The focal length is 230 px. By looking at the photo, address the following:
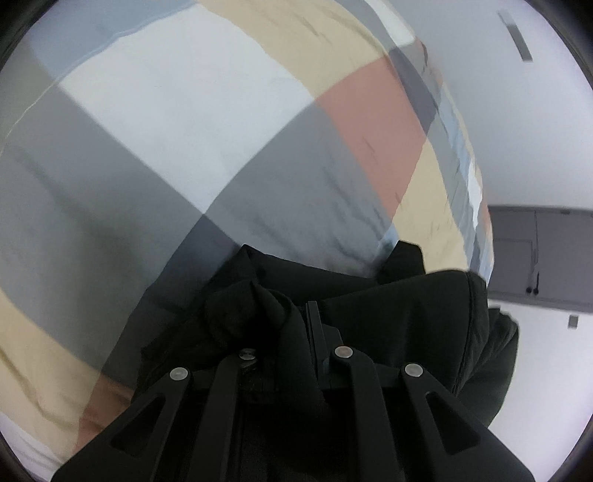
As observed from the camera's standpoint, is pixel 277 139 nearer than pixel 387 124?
Yes

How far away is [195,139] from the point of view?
13.1 centimetres

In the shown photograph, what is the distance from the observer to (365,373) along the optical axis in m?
0.068

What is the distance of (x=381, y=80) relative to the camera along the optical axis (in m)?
0.253

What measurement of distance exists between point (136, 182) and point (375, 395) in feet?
0.534

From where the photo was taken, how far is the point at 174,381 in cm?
6.1

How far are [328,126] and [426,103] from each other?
353 millimetres

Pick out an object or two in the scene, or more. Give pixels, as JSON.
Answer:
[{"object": "black fabric garment", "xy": [400, 308]}]

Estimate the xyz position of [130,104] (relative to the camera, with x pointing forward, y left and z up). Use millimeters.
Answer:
(100, 111, 99)

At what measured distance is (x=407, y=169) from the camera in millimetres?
284

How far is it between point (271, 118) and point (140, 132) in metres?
0.101

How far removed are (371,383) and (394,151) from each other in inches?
11.35

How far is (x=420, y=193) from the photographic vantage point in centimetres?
30.9

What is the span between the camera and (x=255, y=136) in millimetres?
156

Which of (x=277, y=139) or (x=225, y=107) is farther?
(x=277, y=139)

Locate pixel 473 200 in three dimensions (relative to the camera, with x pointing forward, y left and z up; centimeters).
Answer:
(55.5, -57.9, 16.1)

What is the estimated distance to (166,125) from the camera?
0.386 ft

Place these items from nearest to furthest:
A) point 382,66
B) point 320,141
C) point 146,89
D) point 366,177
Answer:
point 146,89 → point 320,141 → point 366,177 → point 382,66
